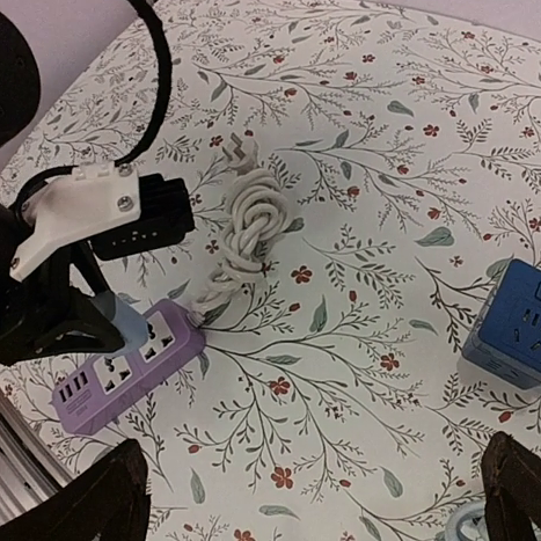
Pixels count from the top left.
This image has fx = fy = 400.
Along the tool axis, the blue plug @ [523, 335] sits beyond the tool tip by 104 mm.
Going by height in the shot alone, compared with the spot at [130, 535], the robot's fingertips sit higher.
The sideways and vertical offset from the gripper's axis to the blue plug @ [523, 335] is 123 mm right and 38 mm down.
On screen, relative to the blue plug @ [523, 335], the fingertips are lower.
